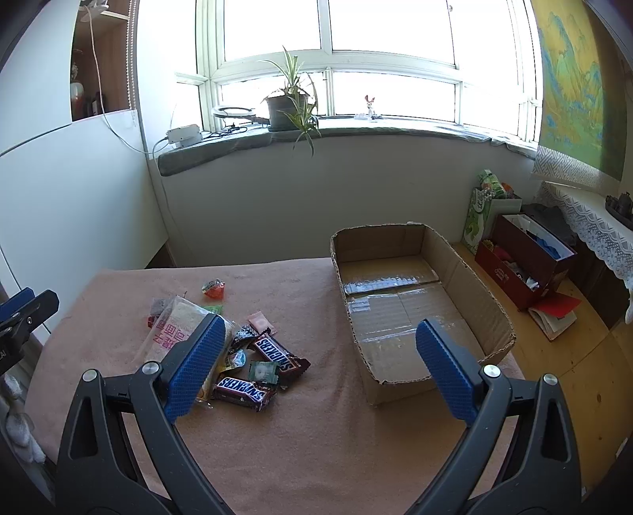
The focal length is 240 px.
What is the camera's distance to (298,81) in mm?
632

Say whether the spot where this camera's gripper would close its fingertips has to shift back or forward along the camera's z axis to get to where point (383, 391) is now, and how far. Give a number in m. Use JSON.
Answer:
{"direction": "forward", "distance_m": 0.045}

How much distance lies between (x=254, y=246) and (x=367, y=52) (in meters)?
1.309

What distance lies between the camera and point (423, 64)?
1.105m

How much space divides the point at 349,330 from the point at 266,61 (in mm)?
1488

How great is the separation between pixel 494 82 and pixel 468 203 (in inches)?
50.23

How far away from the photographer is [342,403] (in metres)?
0.212

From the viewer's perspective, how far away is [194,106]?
1.103 meters

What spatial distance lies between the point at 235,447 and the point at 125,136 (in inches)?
33.56

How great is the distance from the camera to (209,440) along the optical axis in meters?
0.173

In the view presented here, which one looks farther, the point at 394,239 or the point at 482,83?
the point at 482,83

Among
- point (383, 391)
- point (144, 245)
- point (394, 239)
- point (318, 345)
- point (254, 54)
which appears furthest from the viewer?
point (254, 54)

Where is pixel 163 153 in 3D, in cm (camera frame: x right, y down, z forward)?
(-53.4, -33.3, 67.1)

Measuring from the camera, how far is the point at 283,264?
428mm

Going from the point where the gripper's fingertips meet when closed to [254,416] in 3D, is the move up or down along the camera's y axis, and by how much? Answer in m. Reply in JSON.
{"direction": "down", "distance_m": 0.134}

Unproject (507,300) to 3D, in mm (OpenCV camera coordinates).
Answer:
(611, 161, 600)

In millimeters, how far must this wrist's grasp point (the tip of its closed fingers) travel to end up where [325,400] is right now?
147

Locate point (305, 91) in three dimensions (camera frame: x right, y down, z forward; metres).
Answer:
(-0.035, -0.450, 0.587)

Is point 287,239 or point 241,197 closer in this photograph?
point 241,197

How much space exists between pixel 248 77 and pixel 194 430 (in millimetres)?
1583

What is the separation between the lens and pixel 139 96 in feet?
1.792

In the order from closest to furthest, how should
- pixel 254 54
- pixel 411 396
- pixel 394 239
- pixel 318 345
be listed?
1. pixel 411 396
2. pixel 318 345
3. pixel 394 239
4. pixel 254 54

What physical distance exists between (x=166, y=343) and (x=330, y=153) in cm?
66.6

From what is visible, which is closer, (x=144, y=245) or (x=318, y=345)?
(x=318, y=345)

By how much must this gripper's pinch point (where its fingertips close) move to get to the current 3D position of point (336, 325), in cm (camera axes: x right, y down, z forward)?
(2.3, 6.1, 17.7)

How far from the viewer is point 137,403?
46mm

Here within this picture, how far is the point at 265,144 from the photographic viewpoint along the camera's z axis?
0.680 meters
